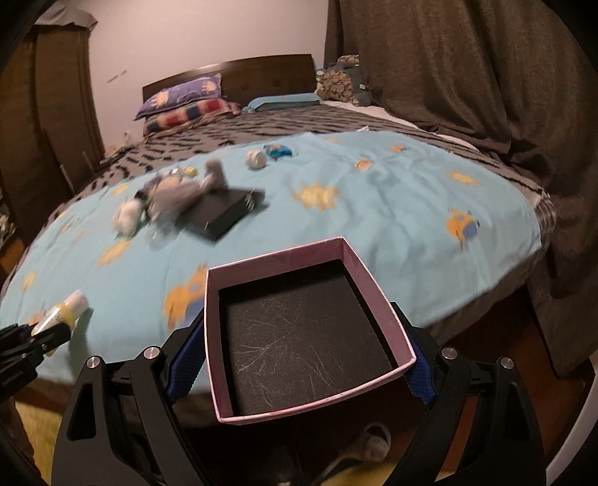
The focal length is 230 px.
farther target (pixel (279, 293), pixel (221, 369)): pixel (279, 293)
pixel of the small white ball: (256, 159)
